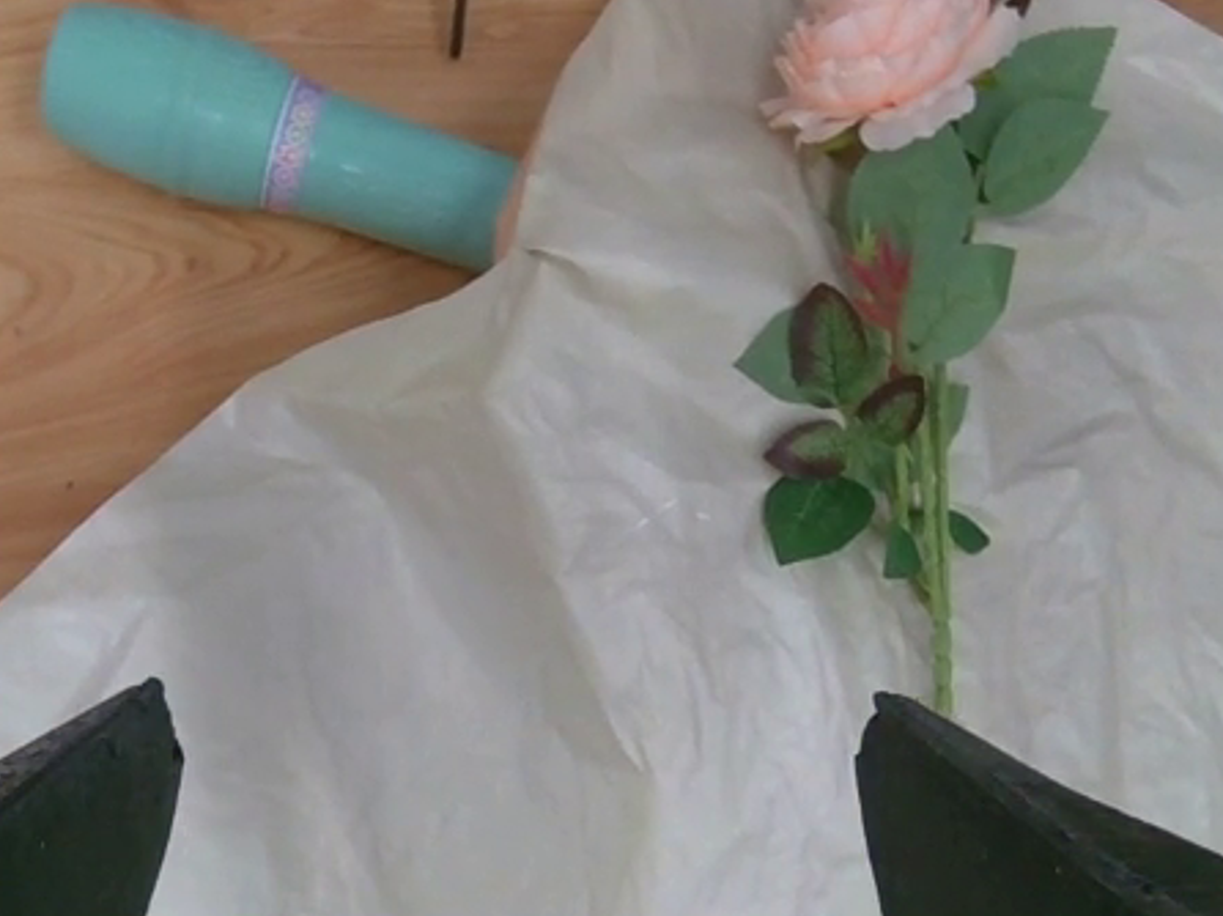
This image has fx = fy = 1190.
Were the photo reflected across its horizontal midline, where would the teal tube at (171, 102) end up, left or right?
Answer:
left
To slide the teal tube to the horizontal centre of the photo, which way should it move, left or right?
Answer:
right
